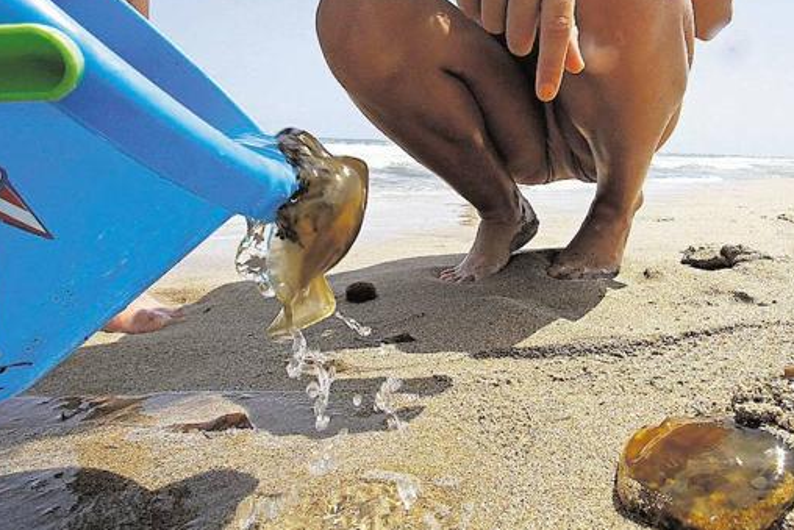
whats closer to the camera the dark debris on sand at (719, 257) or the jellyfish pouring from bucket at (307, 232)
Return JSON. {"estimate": "jellyfish pouring from bucket"}
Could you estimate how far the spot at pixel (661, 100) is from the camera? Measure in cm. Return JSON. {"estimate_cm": 123.3}
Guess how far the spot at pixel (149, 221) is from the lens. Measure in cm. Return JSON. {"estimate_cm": 70.6}
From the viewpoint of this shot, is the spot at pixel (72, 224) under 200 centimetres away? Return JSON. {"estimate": true}
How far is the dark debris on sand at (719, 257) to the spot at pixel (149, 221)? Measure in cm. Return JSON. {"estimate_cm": 84.5}
